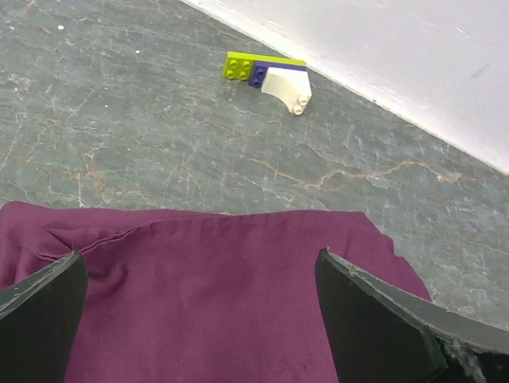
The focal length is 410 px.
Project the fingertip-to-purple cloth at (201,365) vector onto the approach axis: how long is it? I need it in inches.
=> 0.7 inches
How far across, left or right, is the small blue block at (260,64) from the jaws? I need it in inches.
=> Right: 2.7 inches
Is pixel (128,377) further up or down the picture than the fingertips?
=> Down
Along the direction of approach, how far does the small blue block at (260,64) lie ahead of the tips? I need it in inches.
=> 14.1 inches
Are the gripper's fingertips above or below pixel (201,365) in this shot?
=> Above
